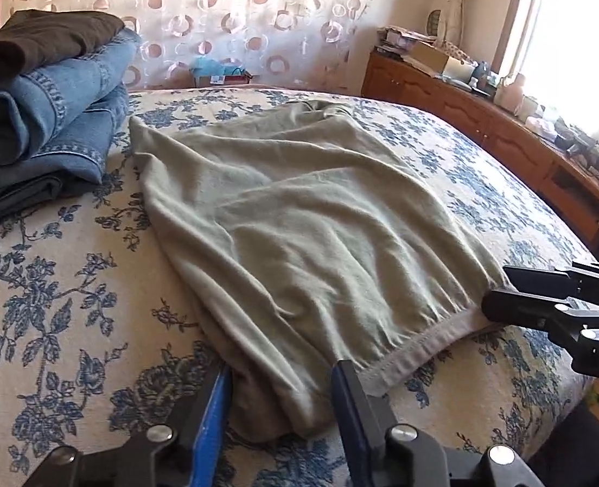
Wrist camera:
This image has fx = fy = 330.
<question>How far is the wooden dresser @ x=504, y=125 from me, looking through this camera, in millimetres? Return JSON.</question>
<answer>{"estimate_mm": 1249}</answer>
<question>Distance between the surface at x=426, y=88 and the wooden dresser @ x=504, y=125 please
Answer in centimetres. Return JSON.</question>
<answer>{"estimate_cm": 57.8}</answer>
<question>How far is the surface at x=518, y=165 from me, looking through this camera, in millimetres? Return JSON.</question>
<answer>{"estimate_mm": 1211}</answer>
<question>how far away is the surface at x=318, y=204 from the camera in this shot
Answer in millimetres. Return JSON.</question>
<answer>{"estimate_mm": 201}</answer>
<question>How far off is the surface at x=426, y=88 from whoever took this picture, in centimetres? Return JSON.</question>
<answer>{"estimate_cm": 167.2}</answer>
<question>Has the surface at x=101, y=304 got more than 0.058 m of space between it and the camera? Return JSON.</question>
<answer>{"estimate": true}</answer>
